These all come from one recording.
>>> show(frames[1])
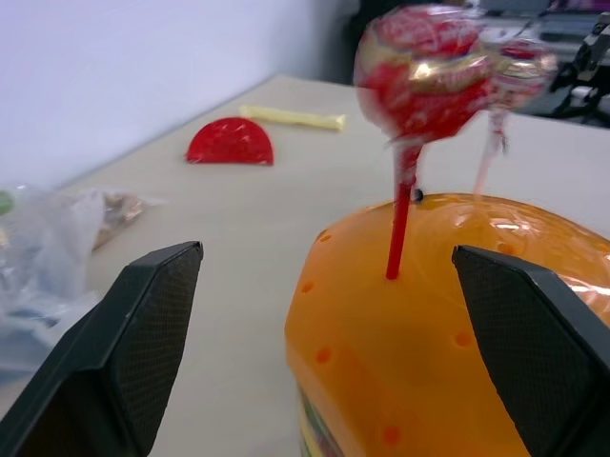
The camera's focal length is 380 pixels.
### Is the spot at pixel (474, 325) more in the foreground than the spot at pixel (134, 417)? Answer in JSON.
{"answer": false}

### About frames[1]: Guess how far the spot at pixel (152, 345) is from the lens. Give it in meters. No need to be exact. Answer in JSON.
{"answer_m": 0.07}

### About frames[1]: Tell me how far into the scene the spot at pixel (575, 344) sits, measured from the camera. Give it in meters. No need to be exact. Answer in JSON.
{"answer_m": 0.06}

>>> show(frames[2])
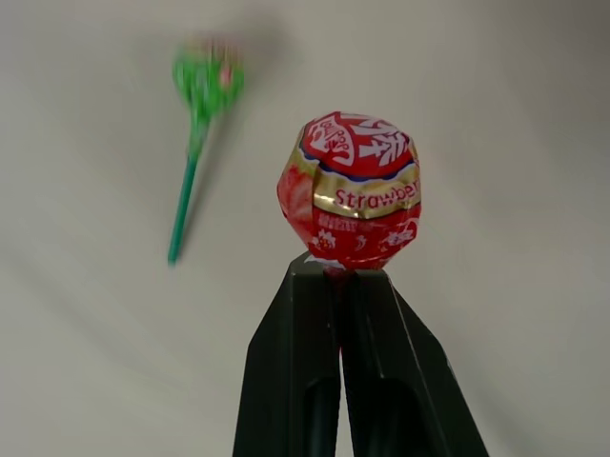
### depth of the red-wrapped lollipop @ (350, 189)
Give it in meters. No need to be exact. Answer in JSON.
{"answer_m": 0.07}

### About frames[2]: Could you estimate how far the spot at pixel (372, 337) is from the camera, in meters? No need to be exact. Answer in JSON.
{"answer_m": 0.07}

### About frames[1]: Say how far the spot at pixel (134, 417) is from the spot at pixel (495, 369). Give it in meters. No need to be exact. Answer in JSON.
{"answer_m": 0.07}

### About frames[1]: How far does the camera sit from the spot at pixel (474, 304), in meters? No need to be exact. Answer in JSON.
{"answer_m": 0.09}

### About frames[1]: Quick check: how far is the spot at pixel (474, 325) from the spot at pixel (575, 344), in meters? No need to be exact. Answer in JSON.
{"answer_m": 0.03}

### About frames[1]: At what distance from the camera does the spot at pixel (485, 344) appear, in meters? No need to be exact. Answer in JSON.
{"answer_m": 0.08}

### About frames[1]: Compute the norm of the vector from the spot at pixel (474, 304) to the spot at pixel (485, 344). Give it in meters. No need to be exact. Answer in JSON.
{"answer_m": 0.01}

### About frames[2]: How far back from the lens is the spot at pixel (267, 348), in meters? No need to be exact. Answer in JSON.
{"answer_m": 0.06}

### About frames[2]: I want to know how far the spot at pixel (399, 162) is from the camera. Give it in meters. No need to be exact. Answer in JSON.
{"answer_m": 0.07}

